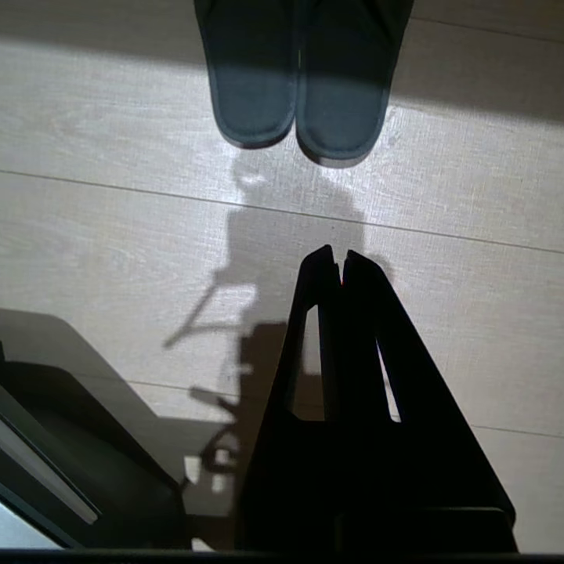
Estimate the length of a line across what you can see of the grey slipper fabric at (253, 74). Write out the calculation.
Actual size: about 8.1 cm
Edge pixels: (208, 74), (296, 74)
Apparent size = 296 - 208 = 88 px
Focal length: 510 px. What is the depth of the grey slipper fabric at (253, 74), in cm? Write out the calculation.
Depth = focal length * actual size / apparent size = 510 * 8.1 / 88 = 46.9 cm
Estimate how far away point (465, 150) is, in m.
0.49
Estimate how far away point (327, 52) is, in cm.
45.1
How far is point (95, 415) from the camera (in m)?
0.53
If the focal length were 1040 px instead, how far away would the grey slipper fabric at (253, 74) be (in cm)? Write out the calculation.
Depth = focal length * actual size / apparent size = 1040 * 8.1 / 88 = 95.7 cm
